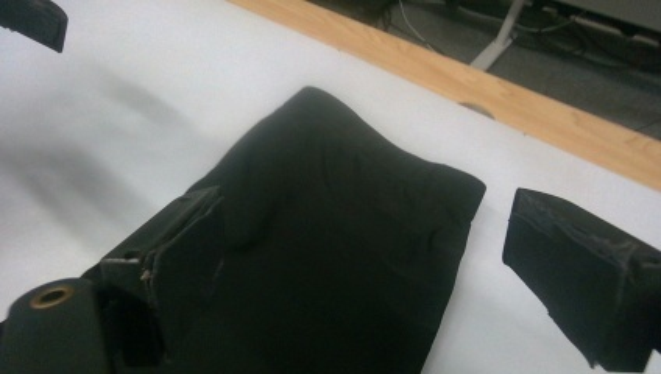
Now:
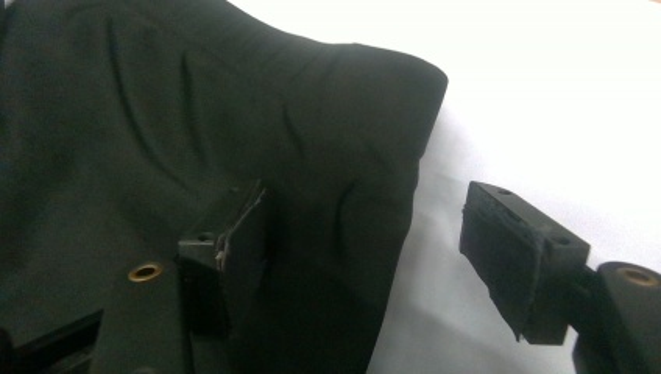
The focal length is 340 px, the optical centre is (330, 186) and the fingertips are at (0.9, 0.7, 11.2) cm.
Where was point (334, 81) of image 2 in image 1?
[432, 178]
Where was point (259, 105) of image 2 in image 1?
[392, 183]
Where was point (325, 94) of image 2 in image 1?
[427, 183]
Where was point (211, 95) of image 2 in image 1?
[369, 176]
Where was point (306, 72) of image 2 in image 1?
[418, 172]
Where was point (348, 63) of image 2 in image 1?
[440, 172]
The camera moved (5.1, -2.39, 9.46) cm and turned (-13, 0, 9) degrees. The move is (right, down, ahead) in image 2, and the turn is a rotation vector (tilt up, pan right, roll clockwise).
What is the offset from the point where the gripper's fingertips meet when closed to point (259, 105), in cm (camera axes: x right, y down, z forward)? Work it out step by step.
Match in image 1: (392, 183)
Lens distortion: small
With the camera's turn undone = (392, 183) rotated by (13, 0, -9) degrees = (386, 95)
Shift in x = 386 - 259 = 127 px
Pixels from centre = 386 - 330 = 56 px
Depth = (focal length * move right - pixels from centre * move ahead) / shift = (340 * 5.1 - 56 * 9.46) / 127 = (1734 - 529.76) / 127 = 1204.24 / 127 = 9.5 cm
Right of the camera = (x - centre x) * depth / focal length = (259 - 330) * 9.5 / 340 = -2.0 cm
Down from the camera = (y - centre y) * depth / focal length = (105 - 186) * 9.5 / 340 = -2.3 cm
From the fingertips = (right, down, depth) - fingertips = (-2.0, -2.3, 9.5) - (0.9, 0.7, 11.2) = (-2.9, -3.0, -1.7) cm
Would the fingertips close on that exact spot? no
